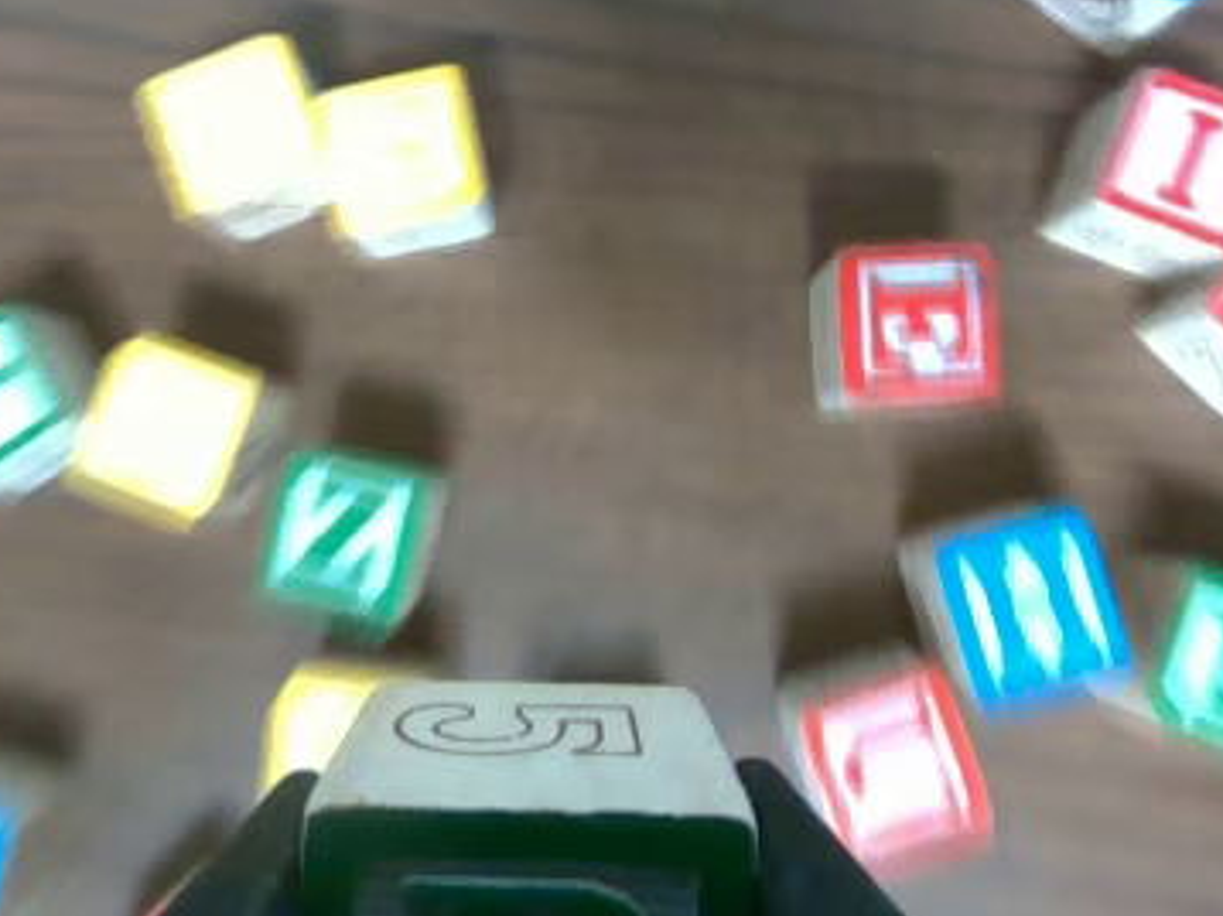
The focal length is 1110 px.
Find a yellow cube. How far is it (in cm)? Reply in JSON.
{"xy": [408, 176], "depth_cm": 22.9}
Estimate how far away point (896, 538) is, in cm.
24.7
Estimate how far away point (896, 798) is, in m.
0.215
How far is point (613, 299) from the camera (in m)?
0.255
